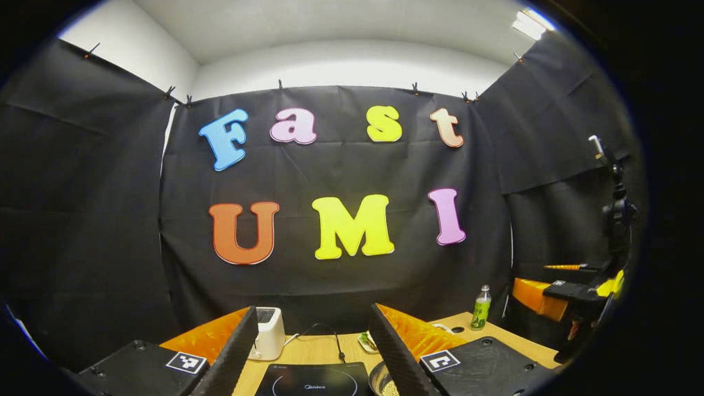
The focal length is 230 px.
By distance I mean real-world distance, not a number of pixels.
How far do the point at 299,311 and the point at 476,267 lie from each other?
864 millimetres

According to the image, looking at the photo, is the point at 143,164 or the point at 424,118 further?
the point at 424,118

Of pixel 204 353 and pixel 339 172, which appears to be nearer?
pixel 204 353

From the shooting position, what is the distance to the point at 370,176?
40.50 inches

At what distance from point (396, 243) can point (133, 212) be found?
3.751 ft

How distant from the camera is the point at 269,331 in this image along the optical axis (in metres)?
0.491

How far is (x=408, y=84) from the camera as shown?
1297mm

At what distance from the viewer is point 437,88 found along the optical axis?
4.362 feet

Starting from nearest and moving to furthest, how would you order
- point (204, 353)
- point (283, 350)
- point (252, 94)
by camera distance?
1. point (204, 353)
2. point (283, 350)
3. point (252, 94)

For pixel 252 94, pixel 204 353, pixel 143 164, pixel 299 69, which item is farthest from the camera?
pixel 299 69

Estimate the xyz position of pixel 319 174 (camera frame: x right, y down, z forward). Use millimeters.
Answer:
(-145, -125, 998)

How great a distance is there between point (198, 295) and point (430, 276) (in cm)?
104.9

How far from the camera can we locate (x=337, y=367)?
0.460 m

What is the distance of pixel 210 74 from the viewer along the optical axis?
1.636m

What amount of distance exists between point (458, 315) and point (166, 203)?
58.15 inches

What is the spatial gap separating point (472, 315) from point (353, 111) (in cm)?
128.3

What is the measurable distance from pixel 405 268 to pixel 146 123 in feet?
4.793

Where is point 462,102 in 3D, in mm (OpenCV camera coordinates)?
(764, -723, 1224)

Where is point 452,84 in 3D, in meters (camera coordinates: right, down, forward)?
(0.883, -1.081, 1.501)

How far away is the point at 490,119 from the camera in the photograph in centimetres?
110.8

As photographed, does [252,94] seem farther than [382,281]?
Yes

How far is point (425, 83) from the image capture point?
133.2 cm

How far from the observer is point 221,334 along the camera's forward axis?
0.274ft
